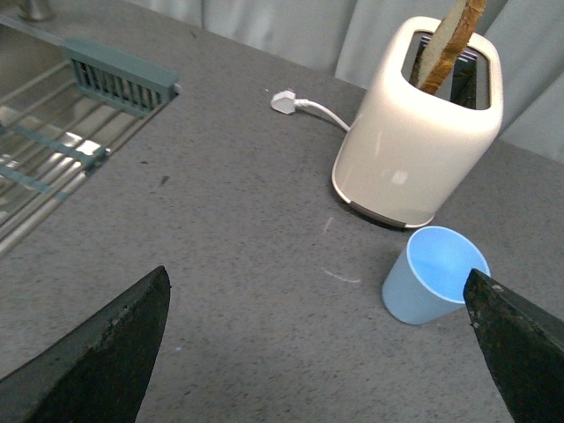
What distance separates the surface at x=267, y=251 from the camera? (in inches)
14.9
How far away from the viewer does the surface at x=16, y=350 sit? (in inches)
11.0
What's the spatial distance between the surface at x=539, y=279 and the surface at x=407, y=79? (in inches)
11.6
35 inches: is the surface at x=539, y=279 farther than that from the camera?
no
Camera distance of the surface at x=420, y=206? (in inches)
15.4
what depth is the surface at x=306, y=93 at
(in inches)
22.8
